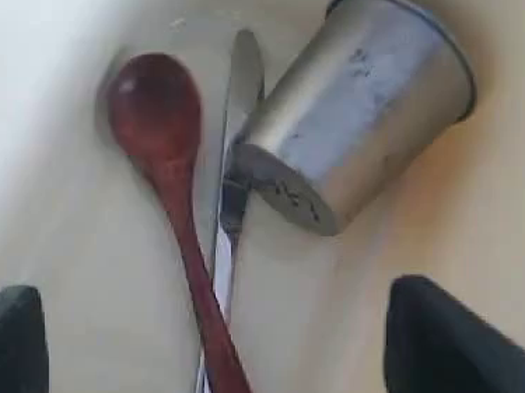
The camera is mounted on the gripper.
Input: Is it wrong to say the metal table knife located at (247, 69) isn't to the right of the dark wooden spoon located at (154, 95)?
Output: yes
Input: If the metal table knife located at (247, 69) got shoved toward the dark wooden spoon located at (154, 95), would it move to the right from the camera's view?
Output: no
